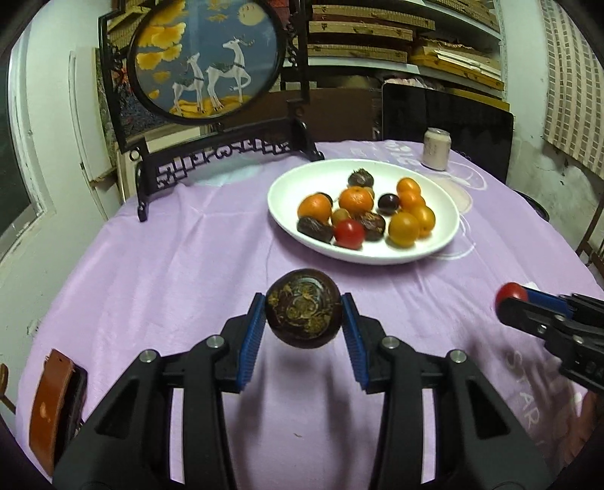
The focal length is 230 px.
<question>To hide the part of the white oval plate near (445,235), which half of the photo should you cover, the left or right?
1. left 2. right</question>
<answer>2</answer>
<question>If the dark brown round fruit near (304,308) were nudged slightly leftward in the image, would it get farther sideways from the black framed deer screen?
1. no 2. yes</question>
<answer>1</answer>
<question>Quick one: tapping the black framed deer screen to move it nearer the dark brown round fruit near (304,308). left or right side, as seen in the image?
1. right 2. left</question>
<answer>2</answer>
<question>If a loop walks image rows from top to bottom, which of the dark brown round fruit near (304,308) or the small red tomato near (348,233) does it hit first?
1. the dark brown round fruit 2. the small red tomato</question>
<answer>2</answer>
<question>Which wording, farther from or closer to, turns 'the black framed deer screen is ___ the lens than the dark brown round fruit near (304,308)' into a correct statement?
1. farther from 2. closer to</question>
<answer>1</answer>
